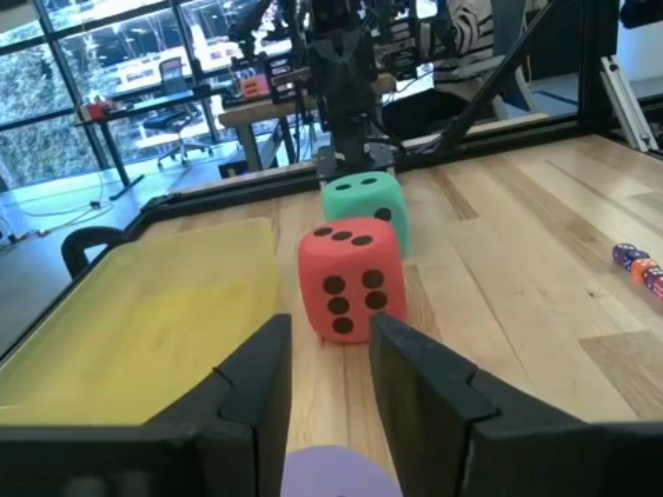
**I want to know how far the purple die seen at [658, 271] is from the camera. Use inches. Format: JSON**
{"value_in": 13.2}

**What is the distance between the camera and the red die seen at [351, 275] (inches)? Format: JSON**
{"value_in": 13.1}

**Please check if the fingers are aligned to the red die seen at [351, 275] within 1 in. Format: JSON**
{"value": false}

